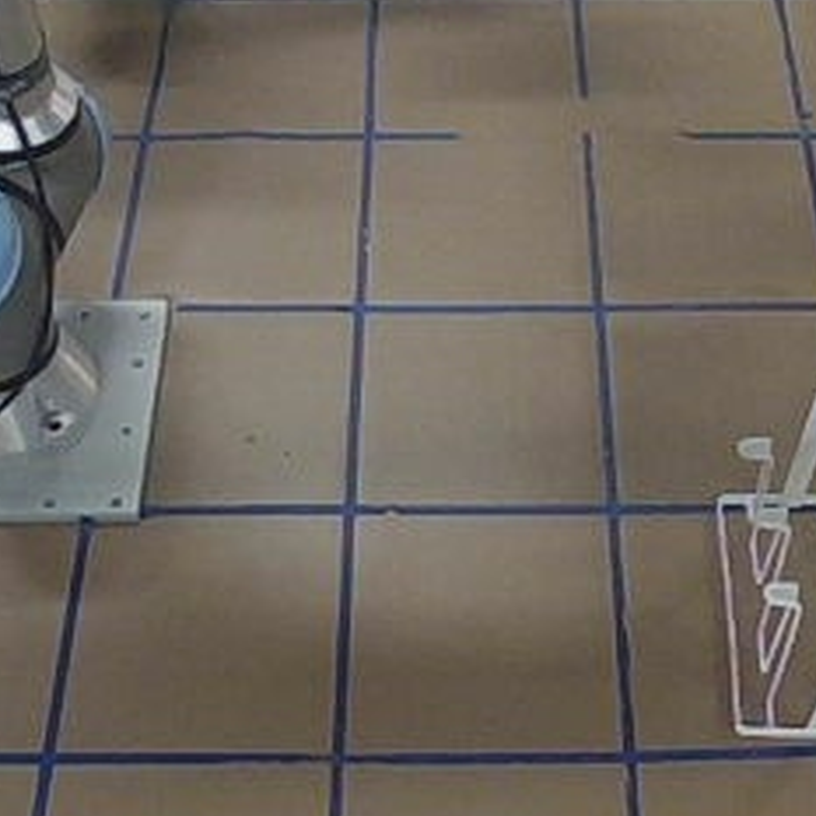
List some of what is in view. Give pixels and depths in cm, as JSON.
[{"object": "white wire cup rack", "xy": [814, 639], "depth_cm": 111.5}]
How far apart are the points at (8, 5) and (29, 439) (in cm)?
37.0
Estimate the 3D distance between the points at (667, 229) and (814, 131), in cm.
22.3
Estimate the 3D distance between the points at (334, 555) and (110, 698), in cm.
22.9
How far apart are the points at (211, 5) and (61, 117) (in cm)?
54.2
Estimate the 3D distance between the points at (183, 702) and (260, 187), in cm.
60.3
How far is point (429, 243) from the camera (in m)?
1.346
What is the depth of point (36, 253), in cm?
106.4
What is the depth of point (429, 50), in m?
1.496
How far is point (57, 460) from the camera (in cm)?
119.1
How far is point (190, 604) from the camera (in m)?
1.137
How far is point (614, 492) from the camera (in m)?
1.189
